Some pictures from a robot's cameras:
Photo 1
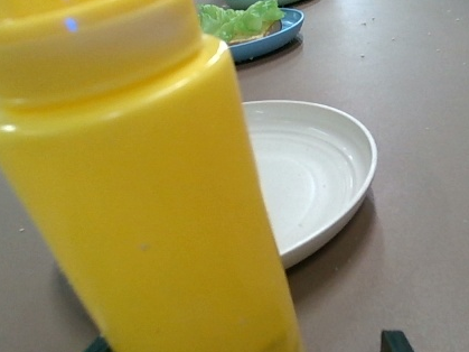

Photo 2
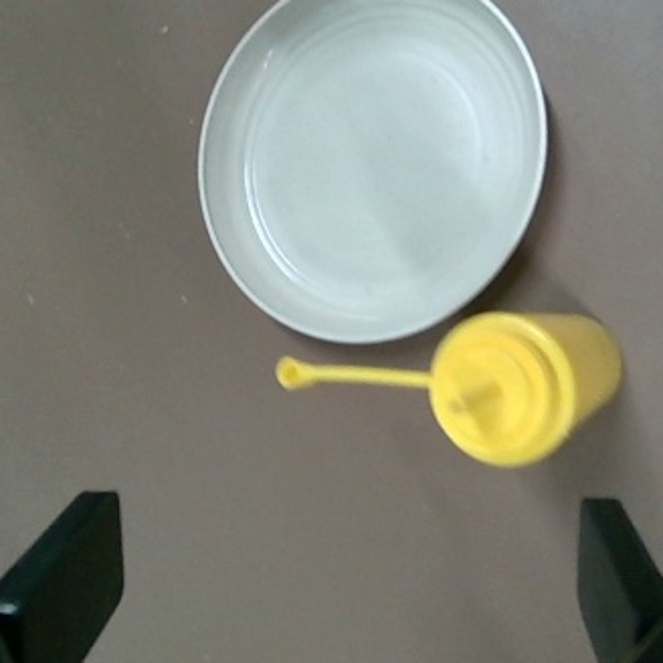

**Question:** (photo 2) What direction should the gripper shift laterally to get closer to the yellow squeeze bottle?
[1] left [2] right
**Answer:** [2]

